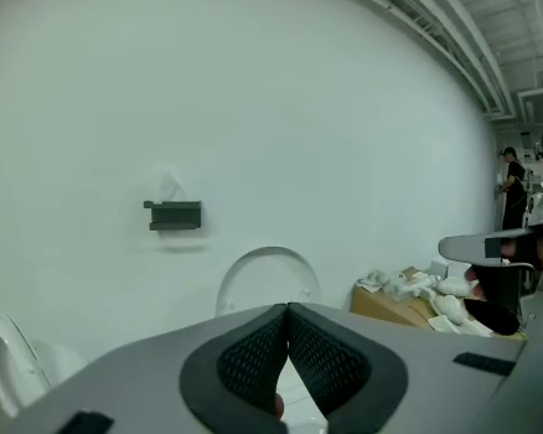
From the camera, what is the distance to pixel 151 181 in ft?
1.82

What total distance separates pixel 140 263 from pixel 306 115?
2.723ft

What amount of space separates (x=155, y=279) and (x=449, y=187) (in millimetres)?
1966

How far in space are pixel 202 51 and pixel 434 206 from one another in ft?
5.23

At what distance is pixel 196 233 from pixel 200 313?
1.027 ft

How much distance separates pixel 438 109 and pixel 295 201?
1.44m

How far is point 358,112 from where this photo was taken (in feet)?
2.53

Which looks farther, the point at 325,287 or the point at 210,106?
the point at 325,287

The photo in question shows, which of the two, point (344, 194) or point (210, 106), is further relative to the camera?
point (344, 194)

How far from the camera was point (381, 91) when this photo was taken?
0.81m

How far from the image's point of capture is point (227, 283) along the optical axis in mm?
514

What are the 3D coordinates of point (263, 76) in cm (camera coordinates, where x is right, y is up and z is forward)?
(-3.5, 53.8, 61.9)

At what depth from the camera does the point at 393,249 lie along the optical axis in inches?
37.42

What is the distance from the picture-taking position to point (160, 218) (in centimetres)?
54.5

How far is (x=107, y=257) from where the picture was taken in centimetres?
52.8

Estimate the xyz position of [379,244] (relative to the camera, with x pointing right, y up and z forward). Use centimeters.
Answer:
(57.7, -15.0, 90.6)

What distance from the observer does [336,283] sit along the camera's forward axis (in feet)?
2.76

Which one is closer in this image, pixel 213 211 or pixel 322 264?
pixel 213 211

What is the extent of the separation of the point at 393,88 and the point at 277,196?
0.97 meters

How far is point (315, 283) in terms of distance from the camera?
0.58 meters

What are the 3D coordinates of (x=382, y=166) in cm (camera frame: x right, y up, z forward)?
(56.4, 25.8, 85.1)
